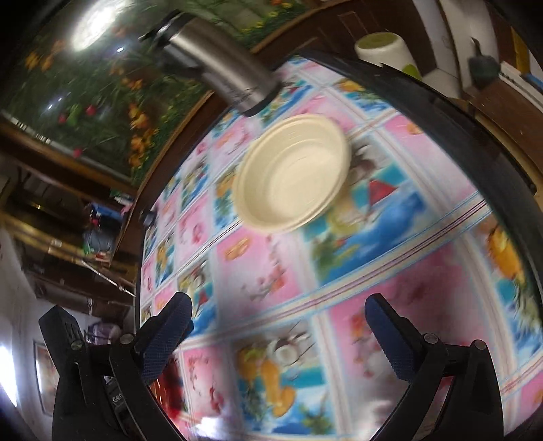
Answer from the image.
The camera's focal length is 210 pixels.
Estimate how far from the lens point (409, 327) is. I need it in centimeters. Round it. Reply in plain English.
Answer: From the lens, point (409, 327) is about 7 centimeters away.
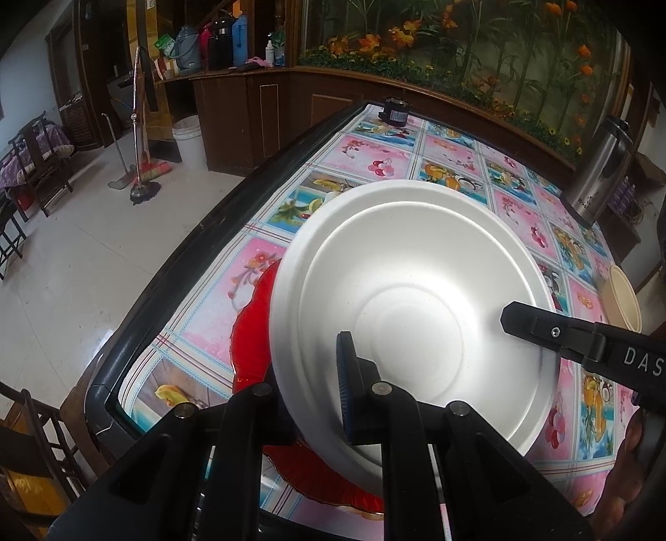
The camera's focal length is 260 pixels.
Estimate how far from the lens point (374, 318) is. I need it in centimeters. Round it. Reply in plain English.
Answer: From the lens, point (374, 318) is about 14 centimeters away.
